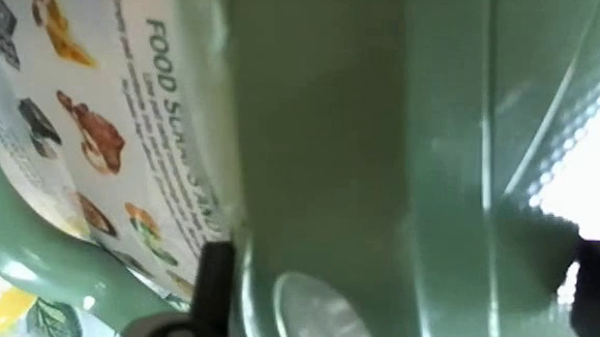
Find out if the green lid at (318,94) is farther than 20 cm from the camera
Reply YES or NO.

NO.

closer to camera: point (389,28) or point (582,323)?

Point (389,28).

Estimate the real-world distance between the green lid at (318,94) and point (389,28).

1.6 cm.

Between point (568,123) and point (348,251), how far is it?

4.5 cm.

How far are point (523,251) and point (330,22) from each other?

6.0 cm.

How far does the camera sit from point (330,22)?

11.6 cm.

